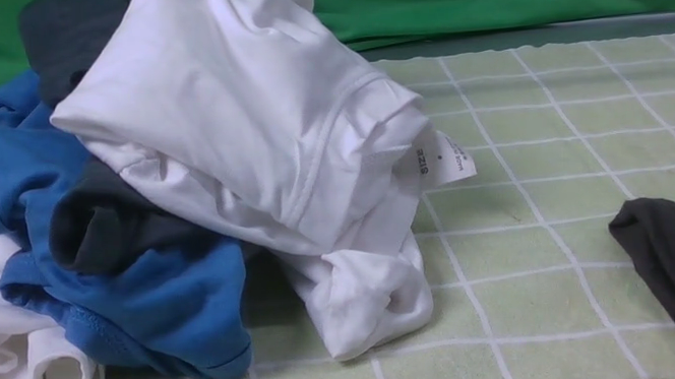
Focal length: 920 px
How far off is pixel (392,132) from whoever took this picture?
404 millimeters

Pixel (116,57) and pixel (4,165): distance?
62 millimeters

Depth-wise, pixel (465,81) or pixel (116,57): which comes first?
pixel (116,57)

